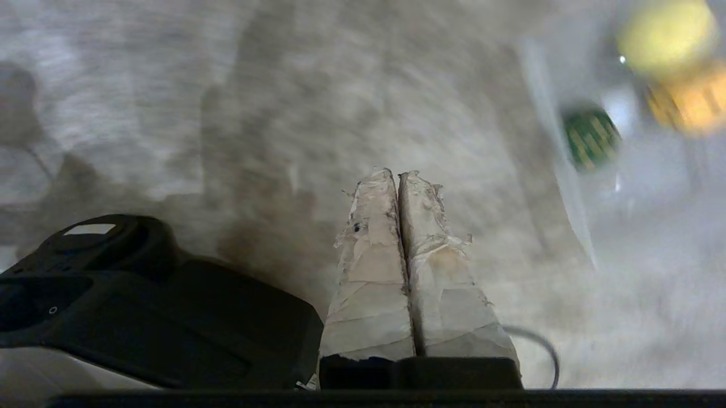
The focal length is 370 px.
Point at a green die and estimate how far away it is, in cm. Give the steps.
Pixel: (590, 137)
Edge pixels: (566, 142), (617, 129)
Span in the image = √((617 - 566)² + (142 - 129)²) = 53 px
Physical span ≈ 5.5 cm
Depth = focal length · physical span / span in the image = 370 · 5.5 / 53 = 38.4 cm
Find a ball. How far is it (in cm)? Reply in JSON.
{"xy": [666, 35], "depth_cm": 35.9}
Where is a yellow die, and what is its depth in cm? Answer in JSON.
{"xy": [689, 102], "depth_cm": 38.6}
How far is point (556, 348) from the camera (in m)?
0.559
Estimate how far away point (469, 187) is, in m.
0.440
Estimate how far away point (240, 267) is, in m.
0.506
